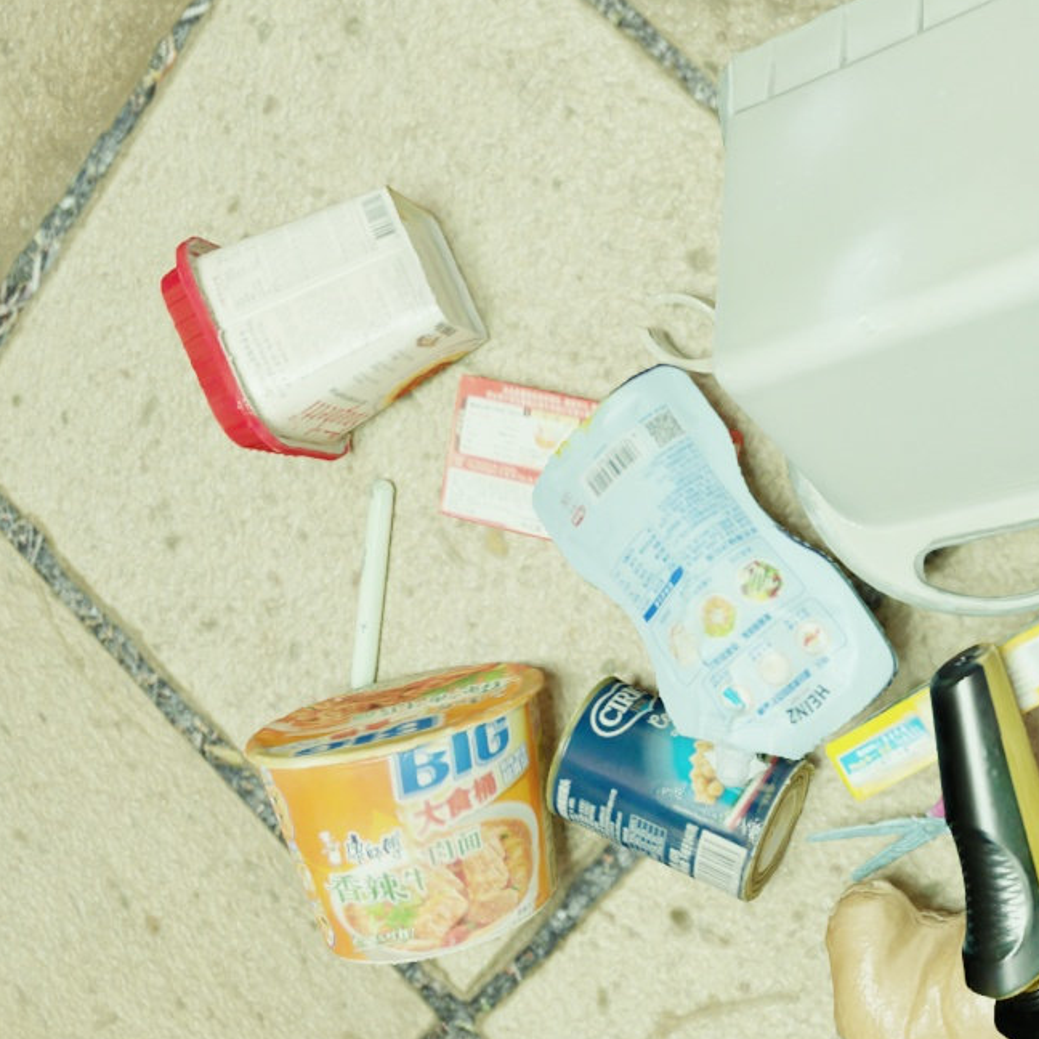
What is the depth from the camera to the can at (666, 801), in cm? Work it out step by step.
Opposite edges: (561, 739), (790, 840)
True span parallel to the image plane ~ 12.3 cm
Span in pixels = sqrt((790 - 561)**2 + (840 - 739)**2) = 250 px
Focal length ~ 1470 px
Depth = focal length * true span / span in pixels = 1470 * 12.3 / 250 = 72.3 cm
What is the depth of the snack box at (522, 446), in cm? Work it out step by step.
Opposite edges: (529, 386), (498, 529)
True span parallel to the image plane ~ 7.5 cm
Span in pixels = sqrt((529 - 498)**2 + (529 - 386)**2) = 146 px
Depth = focal length * true span / span in pixels = 1470 * 7.5 / 146 = 75.5 cm
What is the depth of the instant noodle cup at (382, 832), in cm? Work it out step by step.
Opposite edges: (249, 761), (545, 761)
True span parallel to the image plane ~ 14.9 cm
Span in pixels = 545 - 249 = 296 px
Depth = focal length * true span / span in pixels = 1470 * 14.9 / 296 = 74.0 cm
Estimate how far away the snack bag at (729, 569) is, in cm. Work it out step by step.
Opposite edges: (583, 422), (831, 737)
True span parallel to the image plane ~ 18.6 cm
Span in pixels = sqrt((831 - 583)**2 + (737 - 422)**2) = 401 px
Depth = focal length * true span / span in pixels = 1470 * 18.6 / 401 = 68.2 cm
